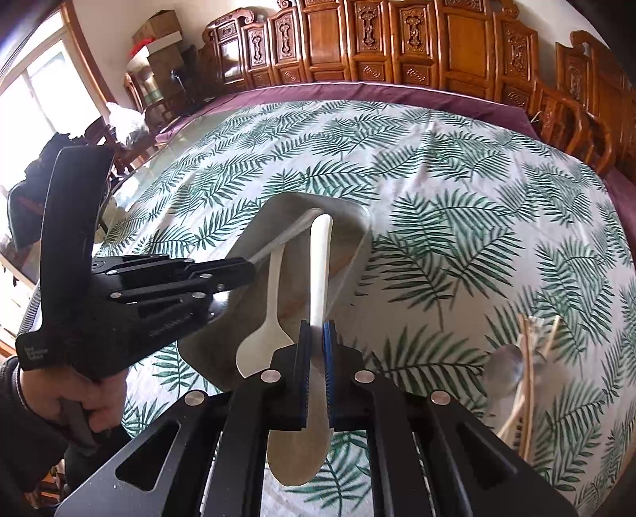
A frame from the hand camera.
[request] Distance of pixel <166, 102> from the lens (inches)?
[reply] I'd say 45.9 inches.
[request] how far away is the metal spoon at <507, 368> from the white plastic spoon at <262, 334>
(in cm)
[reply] Looks like 23.5 centimetres.
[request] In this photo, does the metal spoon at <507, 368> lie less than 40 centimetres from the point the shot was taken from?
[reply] yes
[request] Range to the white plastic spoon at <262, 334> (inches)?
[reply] Close to 8.8 inches.
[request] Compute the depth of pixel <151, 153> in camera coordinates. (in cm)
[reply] That's 137.5 centimetres.
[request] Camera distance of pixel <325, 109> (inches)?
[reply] Pixel <325, 109> sits about 20.3 inches away.
